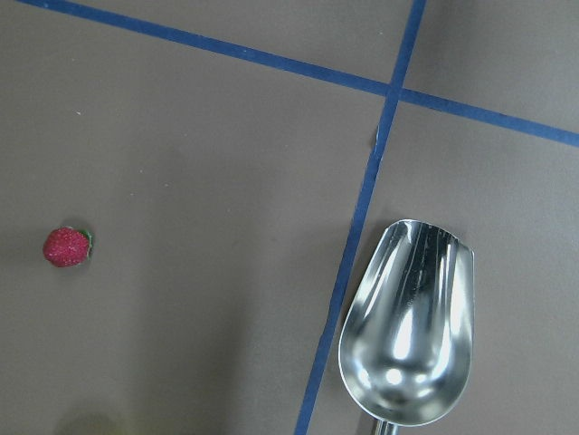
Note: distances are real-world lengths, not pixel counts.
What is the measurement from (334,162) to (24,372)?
31.2 cm

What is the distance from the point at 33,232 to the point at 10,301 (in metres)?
0.061

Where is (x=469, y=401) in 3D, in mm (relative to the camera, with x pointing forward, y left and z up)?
(348, -149, -154)

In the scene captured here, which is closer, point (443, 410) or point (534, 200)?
point (443, 410)

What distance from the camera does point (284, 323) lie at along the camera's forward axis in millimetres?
345

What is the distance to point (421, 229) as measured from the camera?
0.333 meters

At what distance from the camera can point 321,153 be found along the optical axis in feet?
1.107

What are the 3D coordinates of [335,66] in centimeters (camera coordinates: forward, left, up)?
(33.3, -3.6, 11.9)

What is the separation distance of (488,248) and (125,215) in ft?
0.977

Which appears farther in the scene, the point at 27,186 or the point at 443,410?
the point at 27,186

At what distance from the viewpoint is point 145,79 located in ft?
1.100

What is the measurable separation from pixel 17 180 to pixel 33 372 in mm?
161

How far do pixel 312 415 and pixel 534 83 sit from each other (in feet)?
1.064

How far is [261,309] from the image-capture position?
0.345m

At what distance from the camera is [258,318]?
13.60 inches

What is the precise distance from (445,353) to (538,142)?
183mm

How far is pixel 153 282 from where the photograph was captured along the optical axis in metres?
0.345

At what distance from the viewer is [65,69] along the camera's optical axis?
336 mm

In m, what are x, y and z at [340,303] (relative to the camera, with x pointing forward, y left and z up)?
(0.344, -0.041, -0.071)

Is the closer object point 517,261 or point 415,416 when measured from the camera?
point 415,416

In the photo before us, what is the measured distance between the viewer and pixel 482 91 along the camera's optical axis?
33.3 cm
